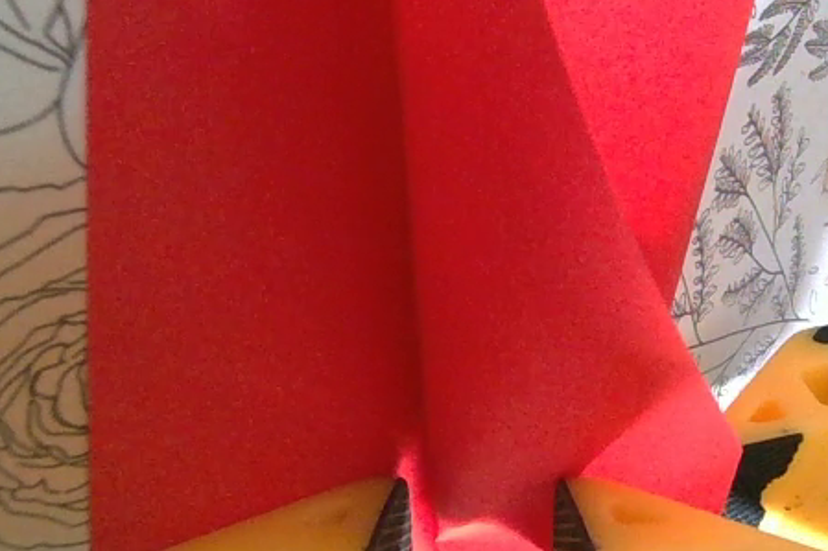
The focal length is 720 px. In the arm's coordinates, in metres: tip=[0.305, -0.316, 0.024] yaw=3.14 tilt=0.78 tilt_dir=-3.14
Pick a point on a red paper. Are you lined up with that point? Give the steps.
Red paper: at (417, 46)
Spot straight below the gripper: (474, 504)
Offset right in the picture ≈ -0.001 m
Offset up in the picture ≈ 0.059 m
Picture right, in the arm's axes = (cos(yaw), sin(yaw)) = (cos(3.14), sin(3.14)) = (-1.000, 0.002)
Picture up, in the arm's axes = (-sin(yaw), cos(yaw)) = (-0.002, -1.000)
Move = offset right × picture right + offset up × picture up = -0.001 × (-1.000, 0.002) + 0.059 × (-0.002, -1.000) = (0.001, -0.059) m
Target = tip + move = (0.305, -0.316) + (0.001, -0.059) = (0.306, -0.375) m
Distance to move = √(0.001² + (-0.059)²) = 0.059 m
Lined up (within 0.02 m)? 0.059 ≥ 0.02, so no
